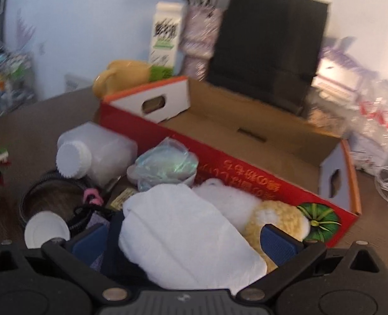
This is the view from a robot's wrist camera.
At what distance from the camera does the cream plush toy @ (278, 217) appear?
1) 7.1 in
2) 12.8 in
1
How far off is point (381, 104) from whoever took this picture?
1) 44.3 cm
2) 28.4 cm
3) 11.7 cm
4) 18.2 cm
1
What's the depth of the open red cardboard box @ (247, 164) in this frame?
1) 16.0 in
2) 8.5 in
2
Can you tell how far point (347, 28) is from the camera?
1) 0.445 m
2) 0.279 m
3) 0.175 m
1
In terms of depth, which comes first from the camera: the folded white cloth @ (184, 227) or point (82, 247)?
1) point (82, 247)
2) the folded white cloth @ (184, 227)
1
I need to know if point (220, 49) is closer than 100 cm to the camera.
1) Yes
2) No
1
